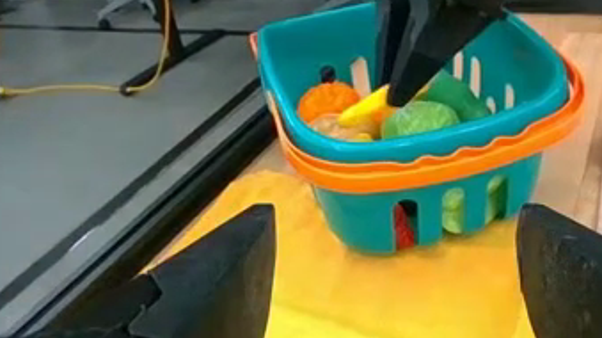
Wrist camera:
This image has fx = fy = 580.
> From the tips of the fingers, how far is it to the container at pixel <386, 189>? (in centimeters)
Around 16.8 centimetres to the container at pixel <386, 189>.
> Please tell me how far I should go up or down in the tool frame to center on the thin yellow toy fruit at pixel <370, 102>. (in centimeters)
Shift 5.5 centimetres down.
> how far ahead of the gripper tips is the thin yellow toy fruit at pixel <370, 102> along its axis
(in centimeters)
Approx. 26.2 centimetres.
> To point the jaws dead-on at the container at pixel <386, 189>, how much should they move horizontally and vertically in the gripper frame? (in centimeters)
Move the gripper 0.7 centimetres right and 6.6 centimetres down.
